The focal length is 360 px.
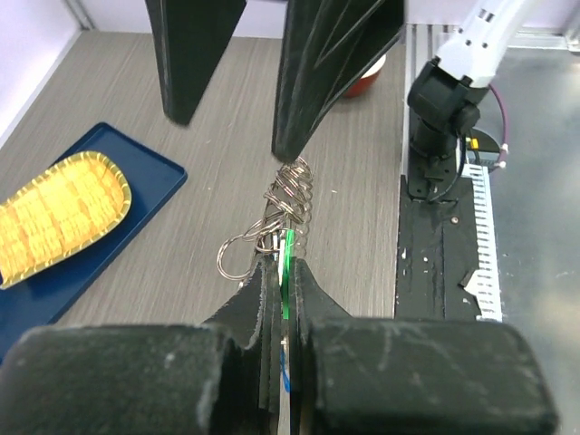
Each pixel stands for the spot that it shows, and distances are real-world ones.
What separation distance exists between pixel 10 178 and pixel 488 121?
31.76 inches

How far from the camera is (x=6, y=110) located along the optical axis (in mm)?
671

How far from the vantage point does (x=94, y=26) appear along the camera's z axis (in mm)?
827

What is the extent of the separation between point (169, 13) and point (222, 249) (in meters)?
0.381

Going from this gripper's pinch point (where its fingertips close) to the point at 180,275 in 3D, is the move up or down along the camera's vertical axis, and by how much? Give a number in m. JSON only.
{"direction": "down", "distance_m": 0.059}

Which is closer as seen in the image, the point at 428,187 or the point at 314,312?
the point at 314,312

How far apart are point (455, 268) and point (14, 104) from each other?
0.835 meters

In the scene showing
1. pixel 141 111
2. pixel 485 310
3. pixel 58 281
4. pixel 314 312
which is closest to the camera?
pixel 314 312

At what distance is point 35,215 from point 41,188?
4.3cm

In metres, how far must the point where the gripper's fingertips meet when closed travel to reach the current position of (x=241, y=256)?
0.358

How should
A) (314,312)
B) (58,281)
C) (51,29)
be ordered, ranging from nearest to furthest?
(314,312)
(58,281)
(51,29)

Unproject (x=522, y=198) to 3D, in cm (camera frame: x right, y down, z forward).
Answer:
(33.2, -2.9, 50.6)

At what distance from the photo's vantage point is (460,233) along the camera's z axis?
486 mm

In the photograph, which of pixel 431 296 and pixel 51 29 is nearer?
pixel 431 296

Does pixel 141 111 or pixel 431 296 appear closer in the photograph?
pixel 431 296

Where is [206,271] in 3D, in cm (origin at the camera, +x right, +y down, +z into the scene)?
(-11.7, 7.2, 49.3)

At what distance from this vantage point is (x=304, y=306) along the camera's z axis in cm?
8.9

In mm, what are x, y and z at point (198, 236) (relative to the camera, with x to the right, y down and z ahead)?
(-134, 24, 520)

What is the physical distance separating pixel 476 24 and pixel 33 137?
2.378 ft

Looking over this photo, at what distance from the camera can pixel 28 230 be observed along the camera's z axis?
1.727 ft

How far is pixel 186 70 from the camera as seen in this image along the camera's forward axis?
0.158 metres

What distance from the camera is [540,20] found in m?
0.648

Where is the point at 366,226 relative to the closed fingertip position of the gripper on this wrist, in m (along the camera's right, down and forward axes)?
(0.111, -0.009, 0.357)

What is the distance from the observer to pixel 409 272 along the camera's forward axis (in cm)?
46.9

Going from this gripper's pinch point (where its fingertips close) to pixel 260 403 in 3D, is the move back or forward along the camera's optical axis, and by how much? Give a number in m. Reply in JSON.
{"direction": "back", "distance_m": 0.086}

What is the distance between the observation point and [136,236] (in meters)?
0.529

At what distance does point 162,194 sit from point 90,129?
0.653 ft
